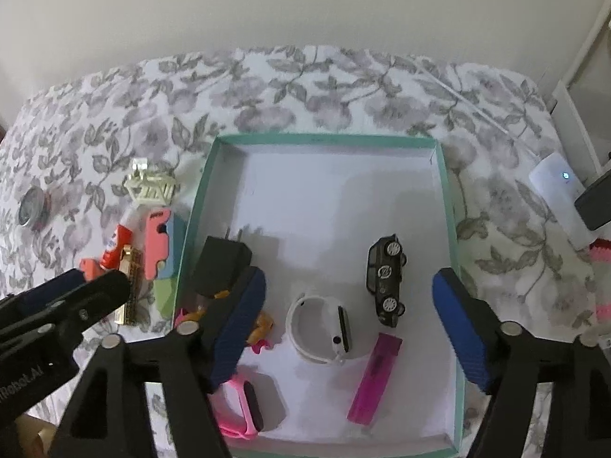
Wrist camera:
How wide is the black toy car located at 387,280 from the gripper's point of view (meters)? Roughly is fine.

0.03

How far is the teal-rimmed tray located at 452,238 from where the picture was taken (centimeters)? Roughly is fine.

24

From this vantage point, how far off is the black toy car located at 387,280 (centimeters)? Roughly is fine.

21

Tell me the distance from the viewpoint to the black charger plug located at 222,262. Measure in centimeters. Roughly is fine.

22

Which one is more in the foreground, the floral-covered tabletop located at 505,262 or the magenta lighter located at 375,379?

magenta lighter

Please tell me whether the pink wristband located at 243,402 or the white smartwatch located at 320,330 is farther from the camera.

white smartwatch

